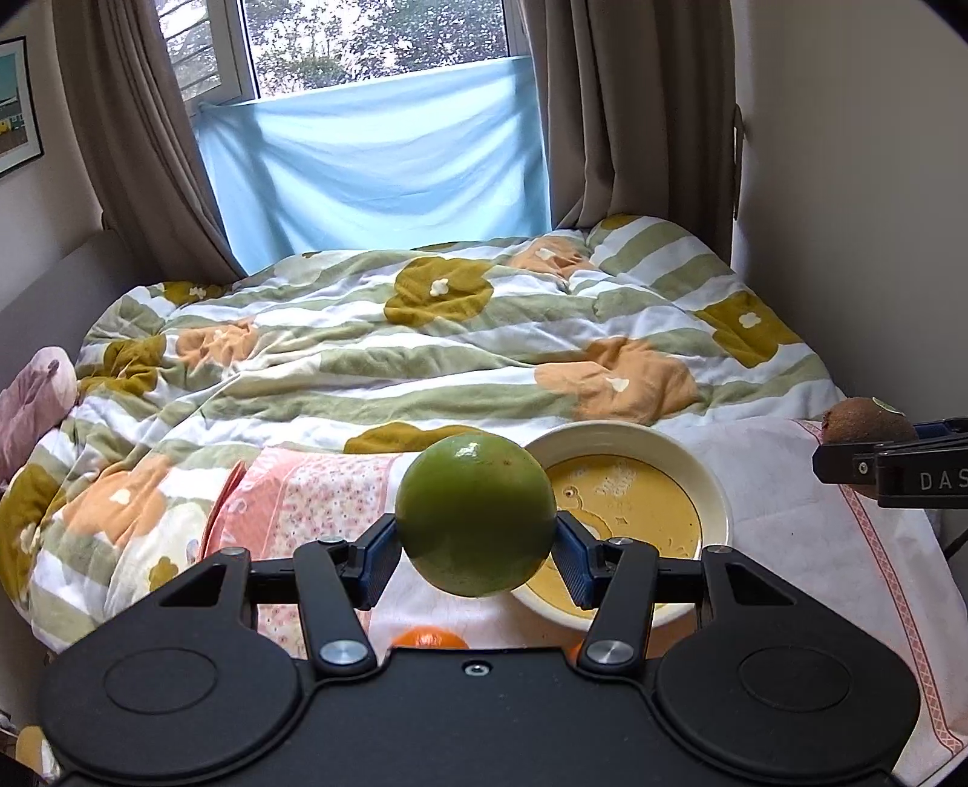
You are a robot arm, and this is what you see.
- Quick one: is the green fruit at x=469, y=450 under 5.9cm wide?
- Yep
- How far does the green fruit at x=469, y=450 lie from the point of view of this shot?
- About 0.128m
